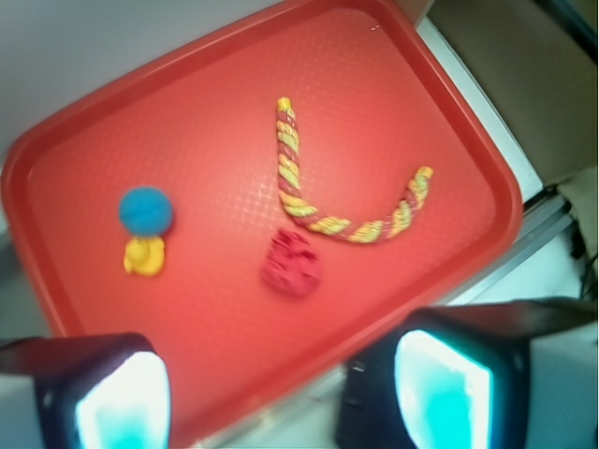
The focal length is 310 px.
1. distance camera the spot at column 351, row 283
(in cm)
25.3cm
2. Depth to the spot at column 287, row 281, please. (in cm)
23.1cm
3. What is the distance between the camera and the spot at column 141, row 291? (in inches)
9.6in
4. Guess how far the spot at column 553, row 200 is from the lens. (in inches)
11.0in
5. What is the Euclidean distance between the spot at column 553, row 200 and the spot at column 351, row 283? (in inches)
8.7in
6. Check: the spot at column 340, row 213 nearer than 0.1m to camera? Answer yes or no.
no
